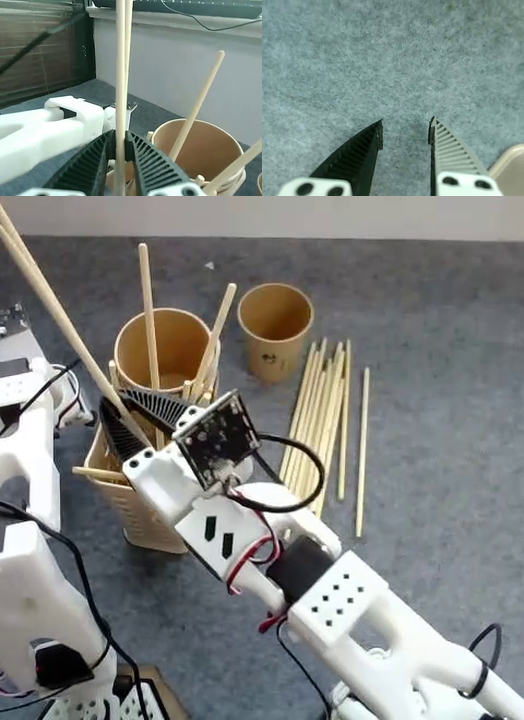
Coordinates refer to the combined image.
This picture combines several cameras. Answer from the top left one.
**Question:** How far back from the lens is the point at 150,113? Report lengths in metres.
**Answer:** 0.559

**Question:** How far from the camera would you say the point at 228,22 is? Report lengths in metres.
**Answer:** 0.380

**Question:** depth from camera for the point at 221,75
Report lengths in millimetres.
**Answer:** 449

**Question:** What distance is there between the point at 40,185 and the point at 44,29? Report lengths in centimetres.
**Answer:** 48.0

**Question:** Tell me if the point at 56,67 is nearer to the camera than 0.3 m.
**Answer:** no

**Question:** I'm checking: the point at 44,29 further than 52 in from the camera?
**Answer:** no

